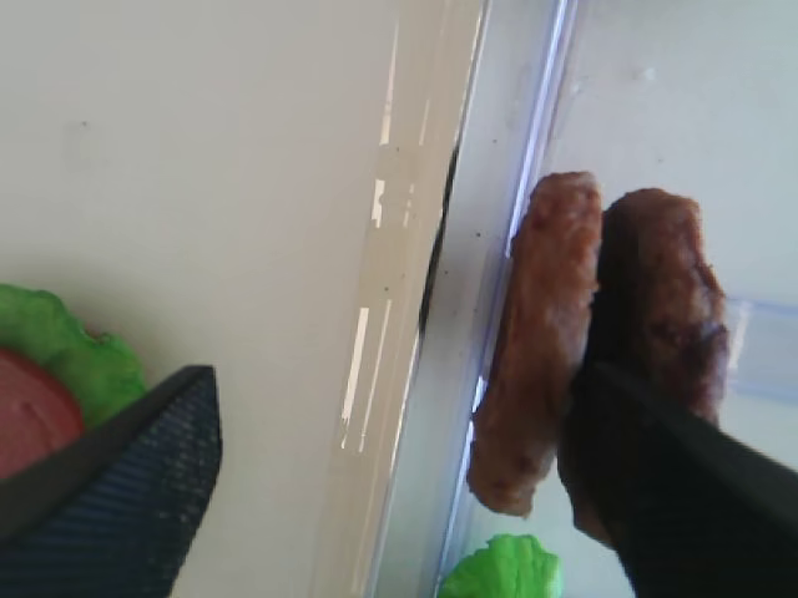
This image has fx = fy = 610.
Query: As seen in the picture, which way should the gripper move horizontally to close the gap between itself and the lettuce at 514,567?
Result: right
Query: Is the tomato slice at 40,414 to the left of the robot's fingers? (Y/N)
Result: Y
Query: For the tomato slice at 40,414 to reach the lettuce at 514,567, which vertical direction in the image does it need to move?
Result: down
